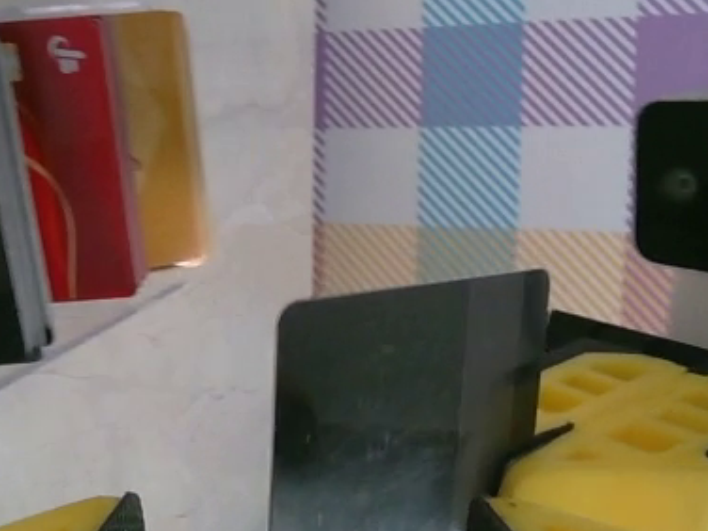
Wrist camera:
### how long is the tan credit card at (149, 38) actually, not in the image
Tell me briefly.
8.1 centimeters or so.

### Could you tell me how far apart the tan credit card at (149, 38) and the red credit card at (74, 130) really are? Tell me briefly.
3.8 centimeters or so.

